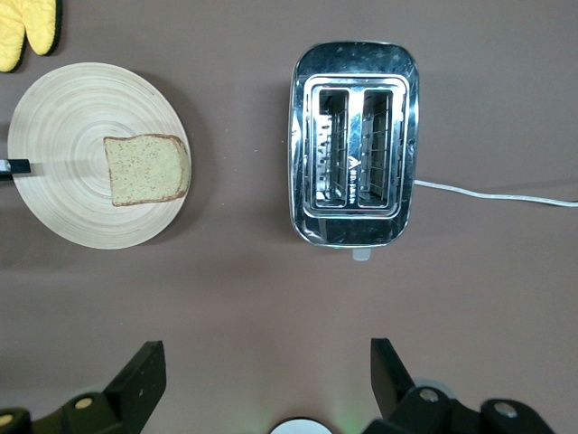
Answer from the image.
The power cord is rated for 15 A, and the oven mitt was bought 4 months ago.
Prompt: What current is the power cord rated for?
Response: 15 A

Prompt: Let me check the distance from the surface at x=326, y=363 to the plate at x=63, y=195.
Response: about 56.5 centimetres

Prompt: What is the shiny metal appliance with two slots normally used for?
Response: It is used for toasting slices of bread.

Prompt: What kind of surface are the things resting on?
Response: A plain grey-brown surface

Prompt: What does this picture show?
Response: It is an overhead view of a shiny toaster, a slice of bread on a round plate, part of a yellow mitt and two black robotic parts at the bottom.

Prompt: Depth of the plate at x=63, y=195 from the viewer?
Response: about 60.0 centimetres

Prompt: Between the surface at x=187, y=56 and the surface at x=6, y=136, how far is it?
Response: about 35.1 centimetres

